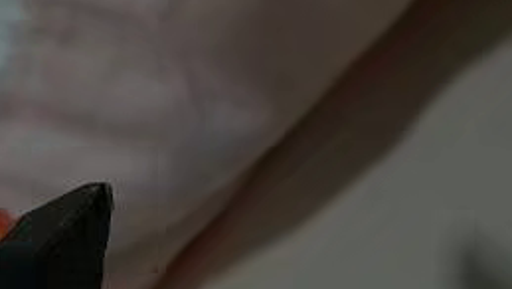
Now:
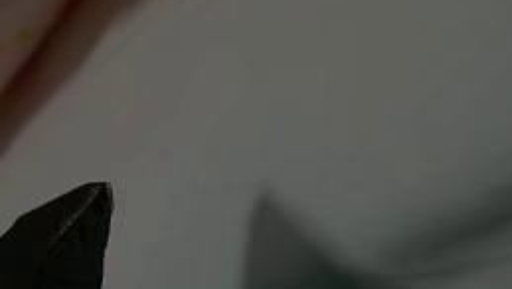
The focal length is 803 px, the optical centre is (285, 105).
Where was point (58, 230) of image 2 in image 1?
on the gripper
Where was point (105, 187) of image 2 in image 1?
on the gripper
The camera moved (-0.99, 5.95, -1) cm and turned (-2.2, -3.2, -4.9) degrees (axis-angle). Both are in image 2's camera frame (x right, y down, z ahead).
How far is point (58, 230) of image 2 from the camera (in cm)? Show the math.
Match in image 1: it moves with the camera, so can't triangulate
Estimated depth ≈ 9.3 cm
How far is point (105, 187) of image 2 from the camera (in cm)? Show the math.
Match in image 1: it moves with the camera, so can't triangulate
Estimated depth ≈ 11.1 cm
